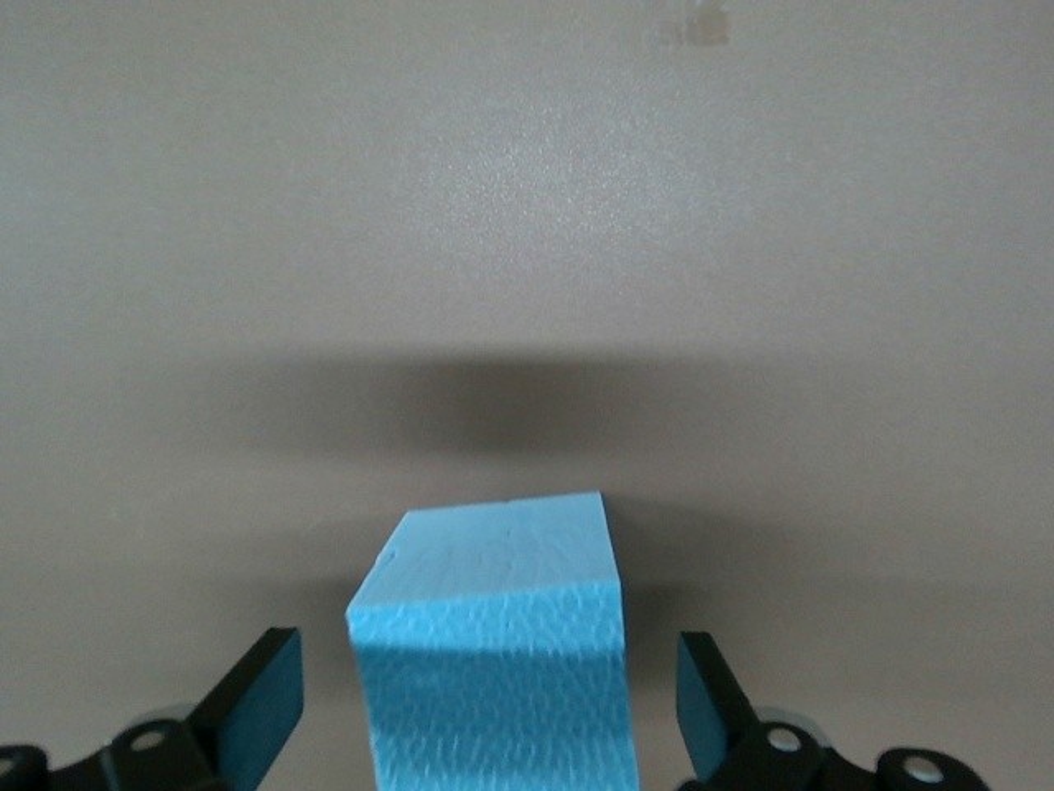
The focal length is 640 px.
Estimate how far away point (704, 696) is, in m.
0.124
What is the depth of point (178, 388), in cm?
18.1
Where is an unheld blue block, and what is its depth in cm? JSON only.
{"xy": [485, 617], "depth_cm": 13.2}
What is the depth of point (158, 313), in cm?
17.7
